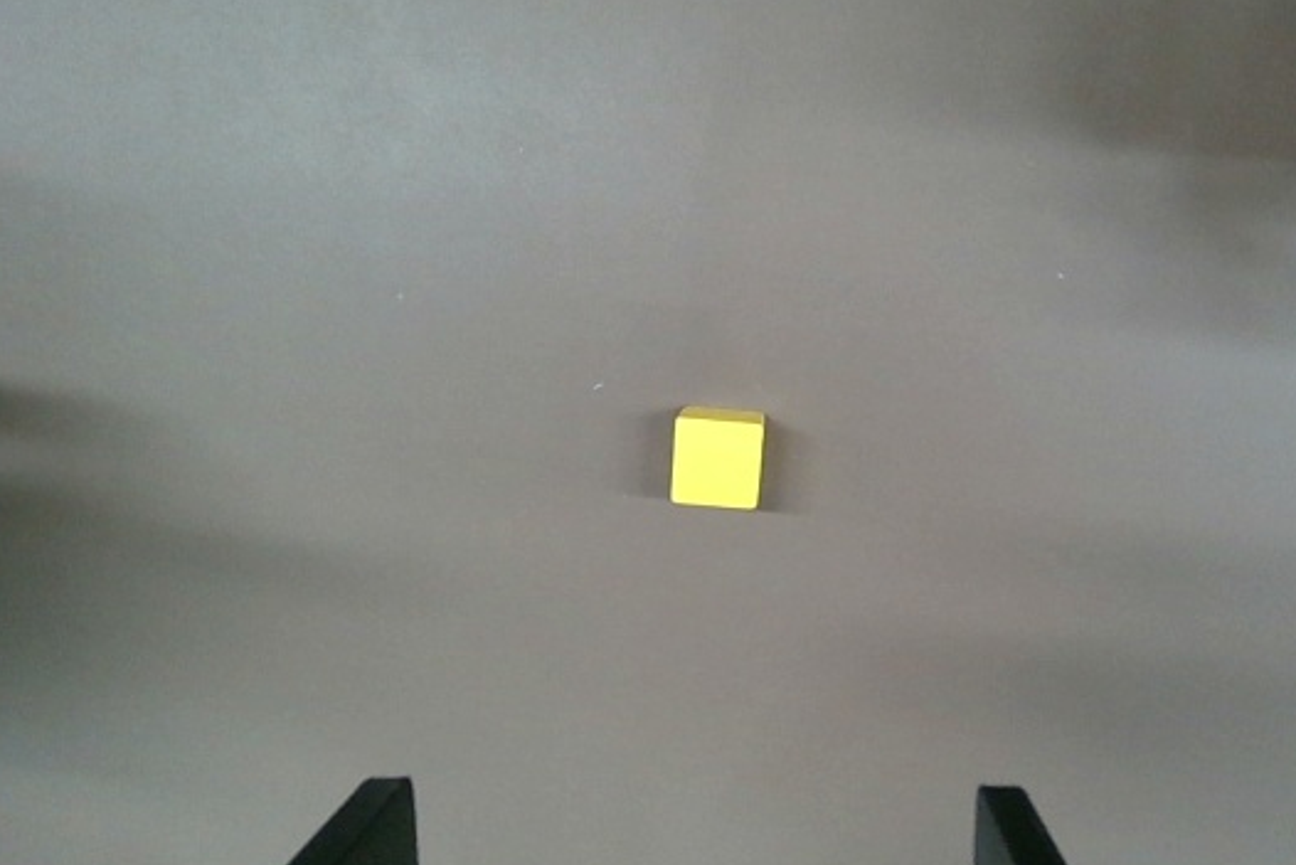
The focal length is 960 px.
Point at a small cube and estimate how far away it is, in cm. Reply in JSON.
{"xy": [718, 459], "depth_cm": 54.5}
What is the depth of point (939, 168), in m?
0.551
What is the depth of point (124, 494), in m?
0.605
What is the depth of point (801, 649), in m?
0.614
